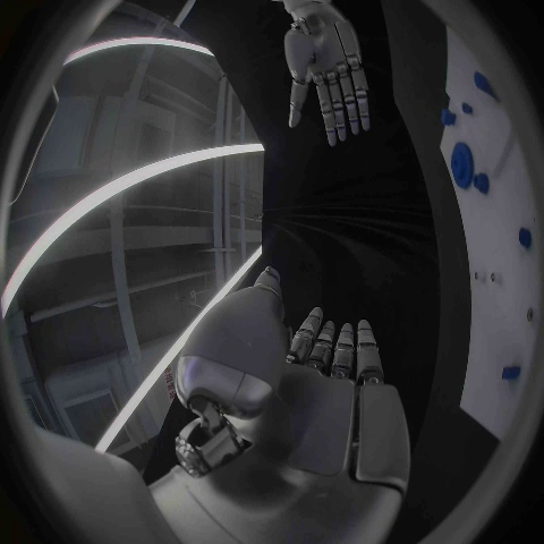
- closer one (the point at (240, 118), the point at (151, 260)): the point at (151, 260)
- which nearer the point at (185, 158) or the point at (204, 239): the point at (185, 158)
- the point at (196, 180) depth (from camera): 2.0 meters
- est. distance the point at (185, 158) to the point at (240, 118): 2.2 meters
